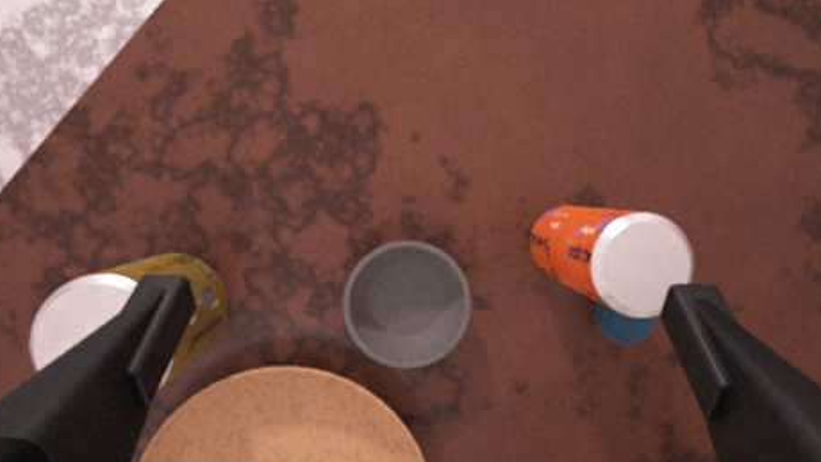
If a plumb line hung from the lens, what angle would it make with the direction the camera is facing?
~5°
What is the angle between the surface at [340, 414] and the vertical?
~90°
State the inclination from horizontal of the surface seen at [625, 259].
~0°
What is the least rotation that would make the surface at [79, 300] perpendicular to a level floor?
~90°
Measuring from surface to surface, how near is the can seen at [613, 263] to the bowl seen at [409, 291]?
~52 millimetres
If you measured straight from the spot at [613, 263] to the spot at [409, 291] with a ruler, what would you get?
~164 millimetres
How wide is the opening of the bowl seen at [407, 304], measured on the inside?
~78 millimetres
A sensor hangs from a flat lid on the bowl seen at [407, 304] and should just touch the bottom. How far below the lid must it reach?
~23 millimetres
